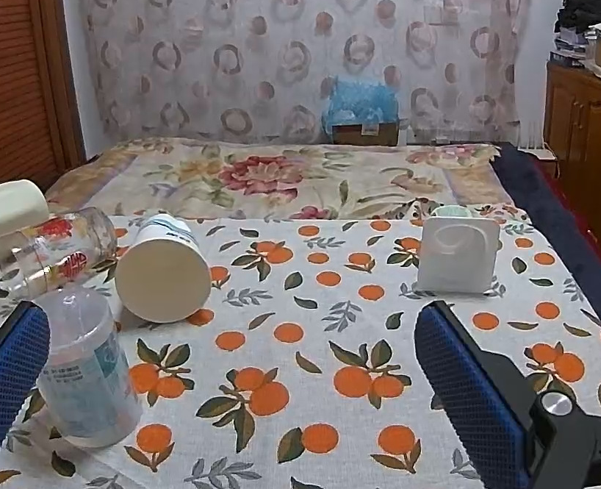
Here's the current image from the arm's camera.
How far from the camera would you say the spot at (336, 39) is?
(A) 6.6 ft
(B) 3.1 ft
A
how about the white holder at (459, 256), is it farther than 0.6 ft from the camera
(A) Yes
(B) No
A
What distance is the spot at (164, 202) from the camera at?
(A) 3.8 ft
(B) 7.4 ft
A
